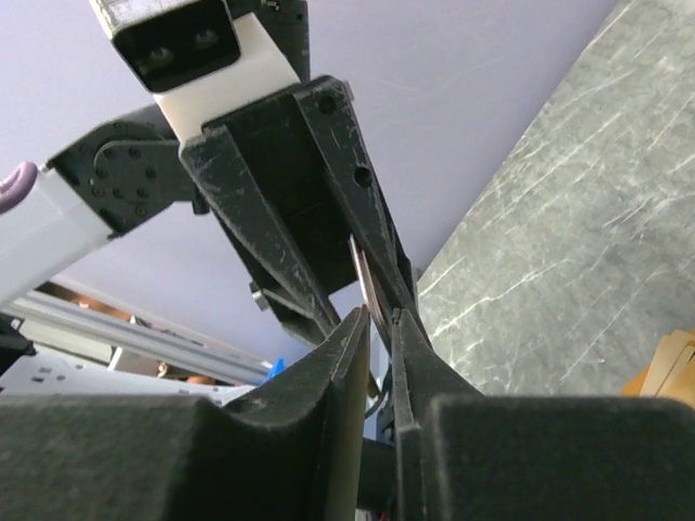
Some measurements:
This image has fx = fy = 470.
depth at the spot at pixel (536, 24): 465 millimeters.
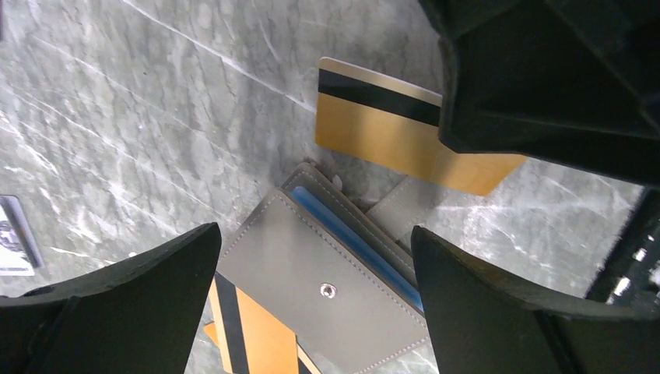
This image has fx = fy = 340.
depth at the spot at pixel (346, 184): 169 millimeters.
